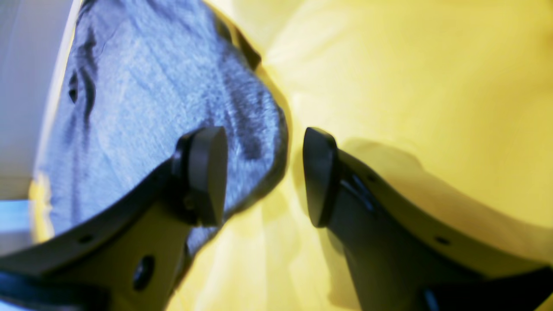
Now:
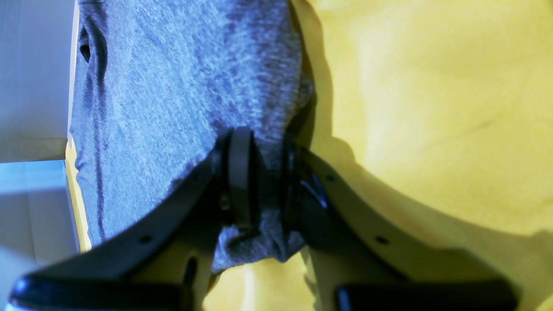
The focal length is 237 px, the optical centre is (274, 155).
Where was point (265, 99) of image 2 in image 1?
[237, 121]
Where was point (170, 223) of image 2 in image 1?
on the gripper
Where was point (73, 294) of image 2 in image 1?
on the gripper
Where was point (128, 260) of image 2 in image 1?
on the gripper
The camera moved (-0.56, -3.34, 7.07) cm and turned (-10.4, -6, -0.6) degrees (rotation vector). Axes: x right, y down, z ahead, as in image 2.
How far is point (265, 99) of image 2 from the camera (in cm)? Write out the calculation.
In image 1: (237, 121)
Lens distortion: small
Without the rotation = (237, 121) rotated by (10.4, 6, 0.6) degrees = (262, 76)
Disparity in y = 76 - 99 = -23 px
Pixels from centre = 76 - 155 = -79 px
Depth = (focal length * move down - pixels from centre * move ahead) / disparity = (237 * (-3.34) - (-79) * 7.07) / (-23) = (-791.58 - (-558.53)) / (-23) = -233.05 / (-23) = 10.1 cm
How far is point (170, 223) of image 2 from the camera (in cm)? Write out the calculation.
In image 1: it moves with the camera, so can't triangulate
Estimated depth ≈ 6.4 cm
